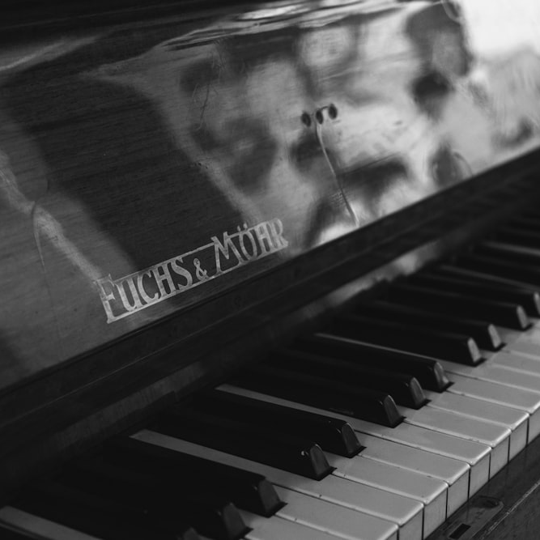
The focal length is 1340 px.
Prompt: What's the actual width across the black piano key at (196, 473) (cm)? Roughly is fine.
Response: 1 centimetre

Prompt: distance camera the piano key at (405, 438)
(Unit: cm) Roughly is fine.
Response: 61 centimetres

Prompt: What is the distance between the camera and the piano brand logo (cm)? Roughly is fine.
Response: 64 centimetres

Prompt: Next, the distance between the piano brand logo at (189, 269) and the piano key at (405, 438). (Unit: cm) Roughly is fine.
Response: 13 centimetres

